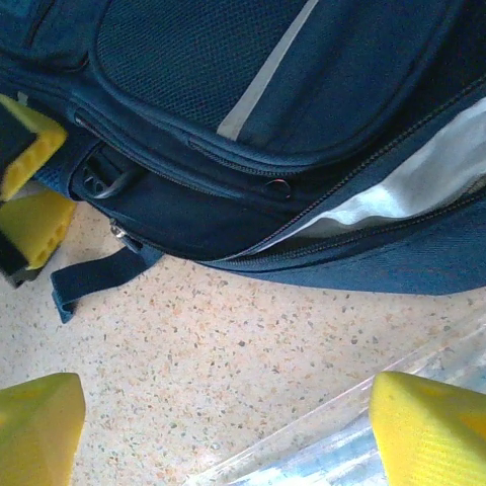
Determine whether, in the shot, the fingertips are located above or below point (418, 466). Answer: Above.
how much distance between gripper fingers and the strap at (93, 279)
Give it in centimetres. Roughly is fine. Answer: 20 cm.
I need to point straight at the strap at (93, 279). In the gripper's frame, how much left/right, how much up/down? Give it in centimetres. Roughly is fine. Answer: Left 9 cm; down 7 cm.
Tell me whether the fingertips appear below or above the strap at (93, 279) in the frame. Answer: Below.
